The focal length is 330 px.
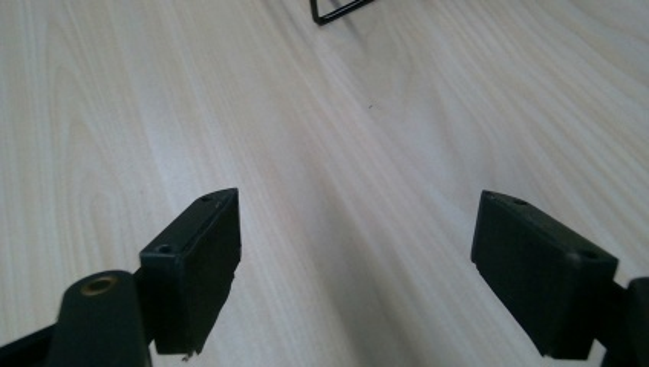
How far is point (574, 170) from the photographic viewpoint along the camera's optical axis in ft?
0.520

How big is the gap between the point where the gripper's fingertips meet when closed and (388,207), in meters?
0.054

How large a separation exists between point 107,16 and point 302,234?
19.8 centimetres

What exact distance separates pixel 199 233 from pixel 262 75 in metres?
0.139

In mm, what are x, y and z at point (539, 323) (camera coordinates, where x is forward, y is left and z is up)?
(72, -47, -31)

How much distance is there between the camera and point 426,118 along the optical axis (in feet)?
0.569

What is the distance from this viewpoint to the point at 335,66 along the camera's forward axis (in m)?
0.188

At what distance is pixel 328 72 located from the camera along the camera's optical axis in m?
0.187

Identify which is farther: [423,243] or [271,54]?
[271,54]

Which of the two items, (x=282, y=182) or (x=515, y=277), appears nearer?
(x=515, y=277)

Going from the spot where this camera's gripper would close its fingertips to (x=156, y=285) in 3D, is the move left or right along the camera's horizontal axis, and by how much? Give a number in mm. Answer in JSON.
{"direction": "left", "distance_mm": 42}

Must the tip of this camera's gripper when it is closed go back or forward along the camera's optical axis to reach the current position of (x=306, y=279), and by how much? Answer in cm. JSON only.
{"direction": "forward", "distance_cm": 4.1}

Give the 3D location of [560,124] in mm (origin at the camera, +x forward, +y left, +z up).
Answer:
(166, -119, 29)

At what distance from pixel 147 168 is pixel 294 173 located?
81 millimetres

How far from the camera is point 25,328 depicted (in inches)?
6.26

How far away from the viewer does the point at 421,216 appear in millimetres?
158

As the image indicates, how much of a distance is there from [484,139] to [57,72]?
0.255m

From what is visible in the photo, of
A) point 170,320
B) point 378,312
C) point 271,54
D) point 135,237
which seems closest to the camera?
point 170,320

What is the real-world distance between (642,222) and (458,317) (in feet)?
0.309

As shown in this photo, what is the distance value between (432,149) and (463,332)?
0.086m

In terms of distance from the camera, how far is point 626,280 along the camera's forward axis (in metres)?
0.142

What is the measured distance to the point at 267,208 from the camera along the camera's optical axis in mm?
166

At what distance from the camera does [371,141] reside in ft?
0.563

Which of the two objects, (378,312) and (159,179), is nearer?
(378,312)

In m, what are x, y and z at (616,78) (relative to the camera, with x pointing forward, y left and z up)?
(0.171, -0.151, 0.054)

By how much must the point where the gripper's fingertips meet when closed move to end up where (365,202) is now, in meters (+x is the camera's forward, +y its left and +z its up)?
(0.050, -0.011, -0.003)

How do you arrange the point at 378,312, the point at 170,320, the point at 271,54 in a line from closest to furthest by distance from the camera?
the point at 170,320
the point at 378,312
the point at 271,54
